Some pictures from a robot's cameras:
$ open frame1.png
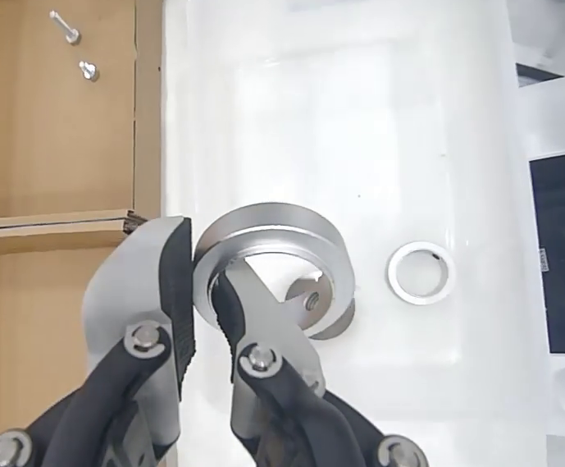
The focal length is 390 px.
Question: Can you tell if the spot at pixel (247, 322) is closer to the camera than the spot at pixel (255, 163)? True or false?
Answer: True

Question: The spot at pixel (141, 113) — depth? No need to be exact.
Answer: 0.32 metres

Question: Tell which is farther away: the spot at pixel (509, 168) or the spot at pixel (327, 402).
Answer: The spot at pixel (509, 168)

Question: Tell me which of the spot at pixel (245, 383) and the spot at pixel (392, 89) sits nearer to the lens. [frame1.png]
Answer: The spot at pixel (245, 383)

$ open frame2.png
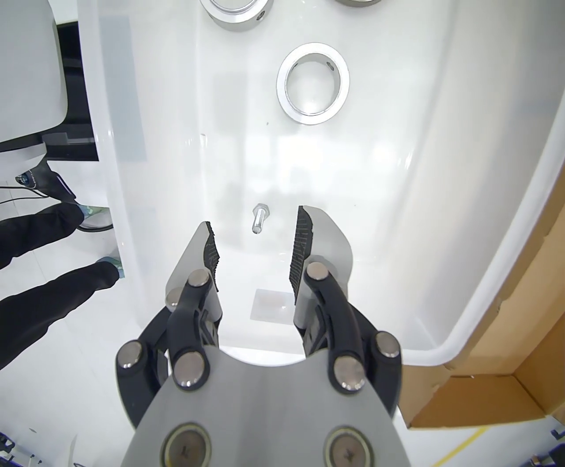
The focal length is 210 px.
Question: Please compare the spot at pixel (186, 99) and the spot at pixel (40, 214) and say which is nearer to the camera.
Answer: The spot at pixel (186, 99)

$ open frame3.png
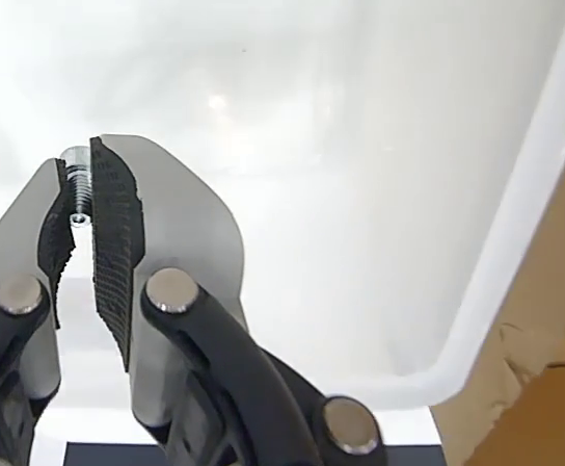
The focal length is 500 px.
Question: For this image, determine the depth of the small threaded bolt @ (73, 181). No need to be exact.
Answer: 0.12 metres

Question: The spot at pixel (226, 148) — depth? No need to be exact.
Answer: 0.21 metres

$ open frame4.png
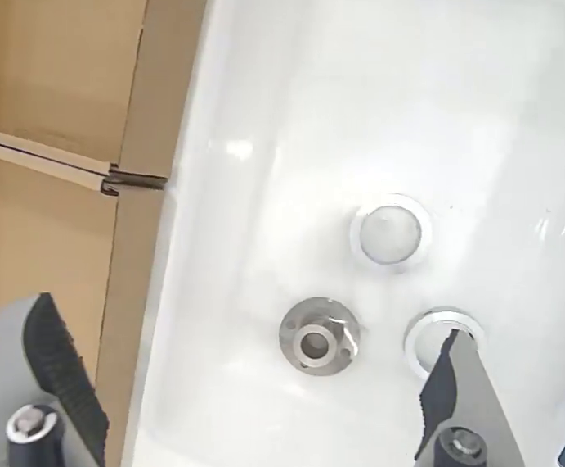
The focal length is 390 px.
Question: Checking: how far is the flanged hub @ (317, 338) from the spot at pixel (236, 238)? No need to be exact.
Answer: 0.09 metres

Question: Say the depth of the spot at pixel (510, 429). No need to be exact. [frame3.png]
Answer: 0.33 metres

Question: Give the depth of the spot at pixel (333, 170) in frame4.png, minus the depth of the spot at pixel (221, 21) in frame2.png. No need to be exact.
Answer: 0.13 metres

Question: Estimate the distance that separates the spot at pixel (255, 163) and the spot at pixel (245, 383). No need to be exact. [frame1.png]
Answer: 0.29 metres

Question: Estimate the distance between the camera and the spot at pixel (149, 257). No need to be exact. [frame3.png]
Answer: 0.09 metres

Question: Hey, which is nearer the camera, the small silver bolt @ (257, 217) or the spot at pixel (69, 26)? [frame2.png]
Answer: The small silver bolt @ (257, 217)

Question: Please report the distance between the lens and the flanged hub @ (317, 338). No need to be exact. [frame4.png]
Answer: 0.26 metres

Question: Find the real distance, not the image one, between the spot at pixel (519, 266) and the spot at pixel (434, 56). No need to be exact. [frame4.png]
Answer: 0.13 metres

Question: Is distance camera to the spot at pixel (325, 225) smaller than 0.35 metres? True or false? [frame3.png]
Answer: True

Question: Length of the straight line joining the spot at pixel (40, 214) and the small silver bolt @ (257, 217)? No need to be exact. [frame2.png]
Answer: 1.01 metres

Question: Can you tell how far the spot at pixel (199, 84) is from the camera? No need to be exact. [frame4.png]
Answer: 0.29 metres

